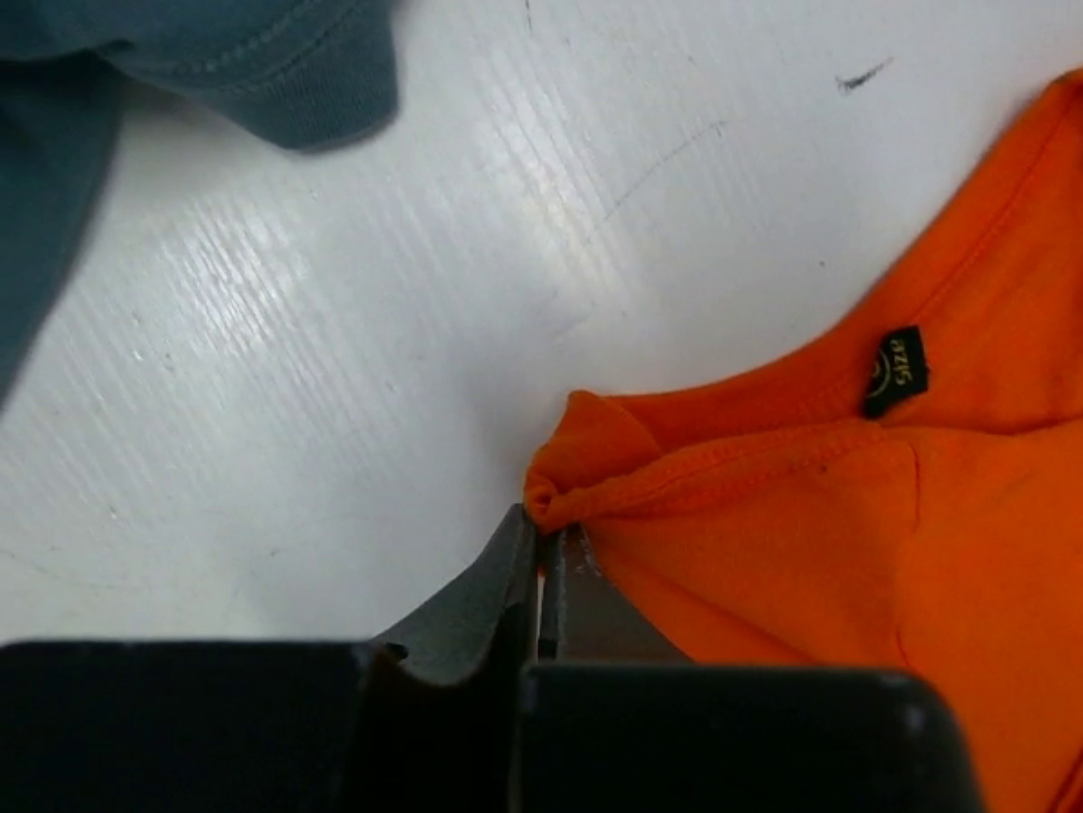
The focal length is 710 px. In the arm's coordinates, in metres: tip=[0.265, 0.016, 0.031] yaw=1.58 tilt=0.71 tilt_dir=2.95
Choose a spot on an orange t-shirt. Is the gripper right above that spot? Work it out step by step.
Orange t-shirt: at (964, 538)
Going straight down, the gripper lands at: (540, 504)
Error right in the picture ≈ 0.111 m
Error up in the picture ≈ -0.013 m
Picture right, in the arm's axes = (cos(yaw), sin(yaw)) = (cos(1.58), sin(1.58)) = (-0.009, 1.000)
Picture up, in the arm's axes = (-sin(yaw), cos(yaw)) = (-1.000, -0.009)
Move = error right * picture right + error up * picture up = 0.111 * (-0.009, 1.000) + (-0.013) * (-1.000, -0.009) = (0.012, 0.111) m
Target = tip + move = (0.265, 0.016) + (0.012, 0.111) = (0.277, 0.127) m
Length of the move = sqrt(0.012^2 + 0.111^2) = 0.112 m
Lined up (within 0.02 m)? 0.112 >= 0.02, so no
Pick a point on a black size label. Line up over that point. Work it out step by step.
Black size label: at (899, 379)
Going straight down, the gripper lands at: (540, 504)
Error right in the picture ≈ 0.087 m
Error up in the picture ≈ 0.029 m
Picture right, in the arm's axes = (cos(yaw), sin(yaw)) = (cos(1.58), sin(1.58)) = (-0.009, 1.000)
Picture up, in the arm's axes = (-sin(yaw), cos(yaw)) = (-1.000, -0.009)
Move = error right * picture right + error up * picture up = 0.087 * (-0.009, 1.000) + 0.029 * (-1.000, -0.009) = (-0.030, 0.087) m
Target = tip + move = (0.265, 0.016) + (-0.030, 0.087) = (0.235, 0.103) m
Length of the move = sqrt((-0.030)^2 + 0.087^2) = 0.092 m
Lined up already (within 0.02 m)? 0.092 >= 0.02, so no
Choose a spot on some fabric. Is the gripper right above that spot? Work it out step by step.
Fabric: at (299, 71)
Going straight down, the gripper lands at: (540, 504)
Error right in the picture ≈ -0.045 m
Error up in the picture ≈ 0.086 m
Picture right, in the arm's axes = (cos(yaw), sin(yaw)) = (cos(1.58), sin(1.58)) = (-0.009, 1.000)
Picture up, in the arm's axes = (-sin(yaw), cos(yaw)) = (-1.000, -0.009)
Move = error right * picture right + error up * picture up = -0.045 * (-0.009, 1.000) + 0.086 * (-1.000, -0.009) = (-0.086, -0.046) m
Target = tip + move = (0.265, 0.016) + (-0.086, -0.046) = (0.179, -0.030) m
Length of the move = sqrt((-0.086)^2 + (-0.046)^2) = 0.098 m
Lined up (within 0.02 m)? 0.098 >= 0.02, so no
